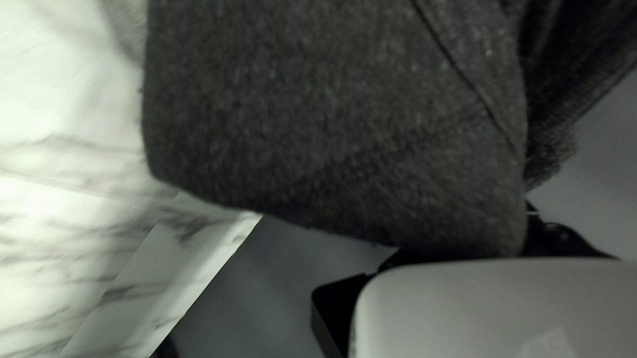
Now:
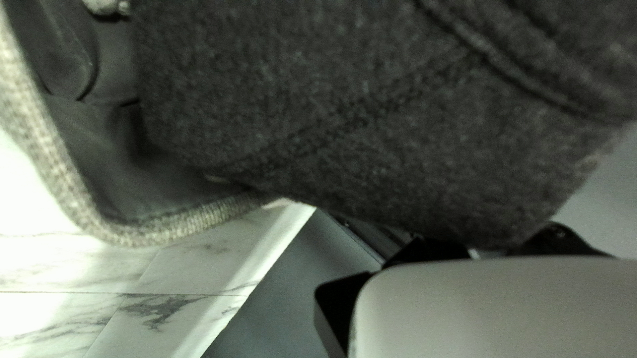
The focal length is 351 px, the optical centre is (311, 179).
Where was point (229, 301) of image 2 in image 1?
[239, 228]
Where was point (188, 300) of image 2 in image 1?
[209, 222]
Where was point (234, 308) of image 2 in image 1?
[243, 236]
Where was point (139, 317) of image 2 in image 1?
[173, 229]
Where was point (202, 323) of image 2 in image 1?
[218, 244]
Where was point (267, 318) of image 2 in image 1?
[269, 248]
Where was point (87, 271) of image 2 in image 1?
[142, 184]
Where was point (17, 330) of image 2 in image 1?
[93, 223]
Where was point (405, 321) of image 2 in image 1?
on the gripper
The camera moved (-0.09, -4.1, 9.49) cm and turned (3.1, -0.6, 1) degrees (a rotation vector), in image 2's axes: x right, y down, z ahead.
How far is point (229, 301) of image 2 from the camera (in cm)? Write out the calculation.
Same point in image 1: (239, 228)
Lens distortion: small
Without the rotation = (239, 228) rotated by (-3.1, 0.6, -1) degrees = (243, 249)
Shift in y = 249 - 301 = -52 px
Pixels from centre = 249 - 179 = 70 px
Depth = (focal length * move down - pixels from centre * move ahead) / shift = (351 * (-4.1) - 70 * 9.49) / (-52) = (-1439.1 - 664.3) / (-52) = -2103.4 / (-52) = 40.5 cm
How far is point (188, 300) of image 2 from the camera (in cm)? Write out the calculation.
Same point in image 1: (209, 222)
Lens distortion: small
Without the rotation = (209, 222) rotated by (-3.1, 0.6, -1) degrees = (213, 243)
Shift in y = 243 - 300 = -57 px
Pixels from centre = 243 - 179 = 64 px
Depth = (focal length * move down - pixels from centre * move ahead) / shift = (351 * (-4.1) - 64 * 9.49) / (-57) = (-1439.1 - 607.36) / (-57) = -2046.46 / (-57) = 35.9 cm
